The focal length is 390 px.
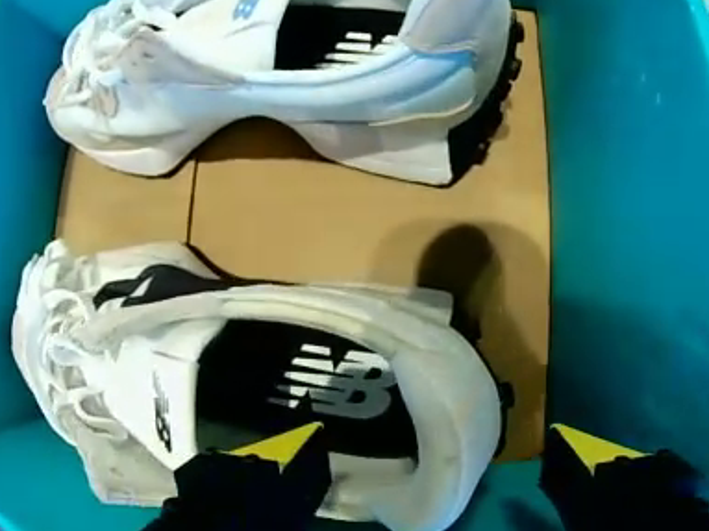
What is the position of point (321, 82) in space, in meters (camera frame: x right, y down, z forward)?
(-0.014, -0.062, 0.122)

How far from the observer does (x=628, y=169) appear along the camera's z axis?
0.357ft

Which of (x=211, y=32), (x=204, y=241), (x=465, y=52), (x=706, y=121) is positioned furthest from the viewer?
(x=204, y=241)

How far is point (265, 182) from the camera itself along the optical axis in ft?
0.71

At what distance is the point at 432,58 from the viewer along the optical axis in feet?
0.36

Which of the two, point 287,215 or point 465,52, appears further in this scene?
point 287,215

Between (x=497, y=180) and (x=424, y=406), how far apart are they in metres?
0.15

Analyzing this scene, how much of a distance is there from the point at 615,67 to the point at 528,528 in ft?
0.61

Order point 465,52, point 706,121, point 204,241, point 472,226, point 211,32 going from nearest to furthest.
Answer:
point 706,121 → point 465,52 → point 211,32 → point 472,226 → point 204,241

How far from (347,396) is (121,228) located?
191mm

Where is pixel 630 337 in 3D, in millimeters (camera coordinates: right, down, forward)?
(92, 24, 106)

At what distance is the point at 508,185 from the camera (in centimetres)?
19.5

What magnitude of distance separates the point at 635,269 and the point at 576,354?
62 millimetres

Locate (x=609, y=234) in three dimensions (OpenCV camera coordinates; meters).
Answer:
(0.096, -0.013, 0.125)

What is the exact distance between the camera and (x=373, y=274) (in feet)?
0.67

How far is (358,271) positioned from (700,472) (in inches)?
6.90

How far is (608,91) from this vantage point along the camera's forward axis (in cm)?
11.9

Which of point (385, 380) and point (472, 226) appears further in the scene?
point (472, 226)

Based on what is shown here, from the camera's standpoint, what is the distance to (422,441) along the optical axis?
3.34 inches

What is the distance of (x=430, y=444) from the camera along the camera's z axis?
8.2 cm

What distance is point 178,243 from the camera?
0.21m

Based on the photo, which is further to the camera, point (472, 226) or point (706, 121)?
point (472, 226)

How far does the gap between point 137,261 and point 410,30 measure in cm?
16.3
